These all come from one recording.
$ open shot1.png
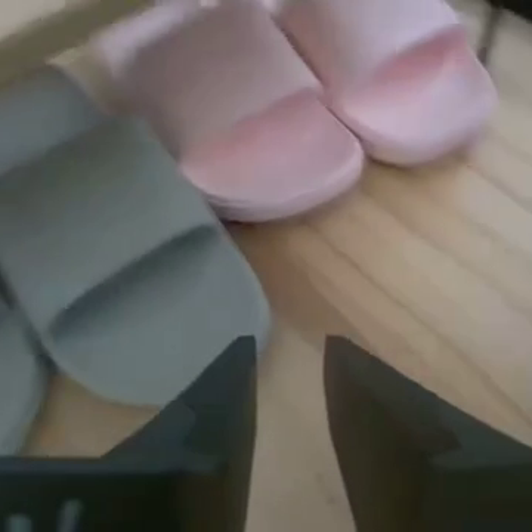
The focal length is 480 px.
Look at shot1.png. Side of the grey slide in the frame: left.
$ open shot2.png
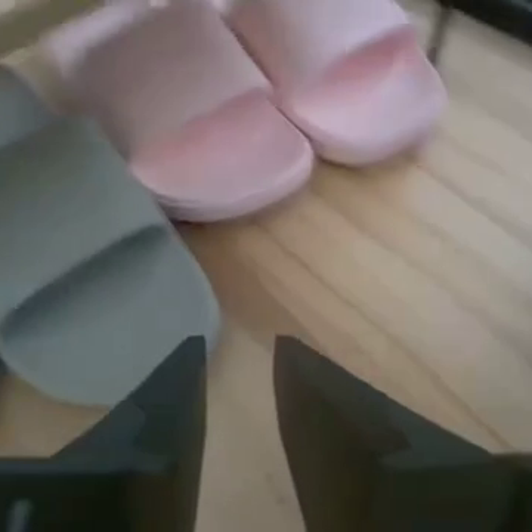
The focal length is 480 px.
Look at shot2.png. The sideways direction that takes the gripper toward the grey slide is left.
